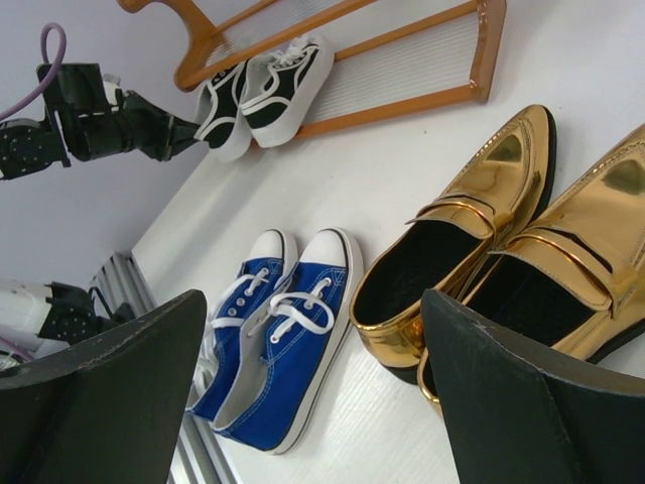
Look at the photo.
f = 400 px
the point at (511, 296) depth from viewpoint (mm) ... 312
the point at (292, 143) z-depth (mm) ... 684
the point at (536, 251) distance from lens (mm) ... 267
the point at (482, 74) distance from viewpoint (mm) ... 463
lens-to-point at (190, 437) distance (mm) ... 488
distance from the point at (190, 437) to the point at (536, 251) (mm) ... 447
